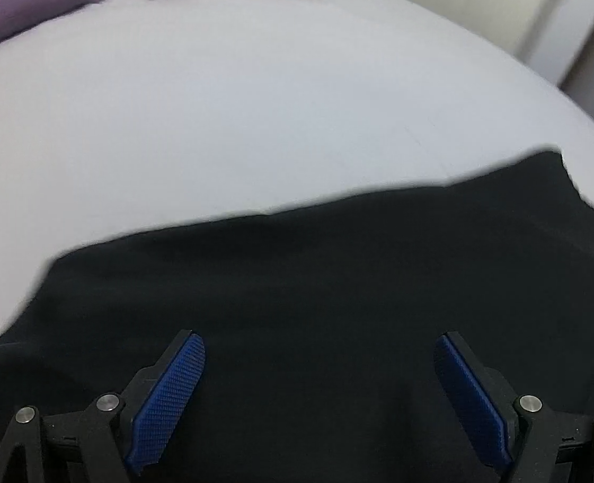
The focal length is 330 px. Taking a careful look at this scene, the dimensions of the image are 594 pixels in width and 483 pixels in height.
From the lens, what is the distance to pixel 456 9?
1.703 meters

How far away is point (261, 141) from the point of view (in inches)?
12.48

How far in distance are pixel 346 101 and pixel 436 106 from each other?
17.3cm

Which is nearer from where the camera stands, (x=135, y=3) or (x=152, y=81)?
(x=152, y=81)

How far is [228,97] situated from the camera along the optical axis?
1.186ft

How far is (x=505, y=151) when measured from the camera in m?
0.433

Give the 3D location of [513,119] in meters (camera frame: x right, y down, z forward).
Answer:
(0.450, -0.263, 0.543)

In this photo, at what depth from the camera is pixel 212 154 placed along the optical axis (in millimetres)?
295

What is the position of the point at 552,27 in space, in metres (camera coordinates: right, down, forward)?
(1.810, -1.586, 1.418)

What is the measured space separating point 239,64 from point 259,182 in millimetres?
258

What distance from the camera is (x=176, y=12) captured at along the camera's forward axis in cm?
56.5

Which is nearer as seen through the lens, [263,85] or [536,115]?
[263,85]

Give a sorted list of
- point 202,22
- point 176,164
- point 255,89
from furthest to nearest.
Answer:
point 202,22 > point 255,89 > point 176,164

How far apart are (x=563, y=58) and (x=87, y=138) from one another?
2856 millimetres

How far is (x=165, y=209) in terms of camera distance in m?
0.246

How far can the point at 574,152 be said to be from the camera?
0.559 metres

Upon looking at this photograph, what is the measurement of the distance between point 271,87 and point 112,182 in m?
0.238

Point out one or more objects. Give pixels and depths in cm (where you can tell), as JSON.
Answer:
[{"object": "white bed", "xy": [221, 116], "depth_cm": 33.4}, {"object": "black pants", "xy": [328, 287]}]
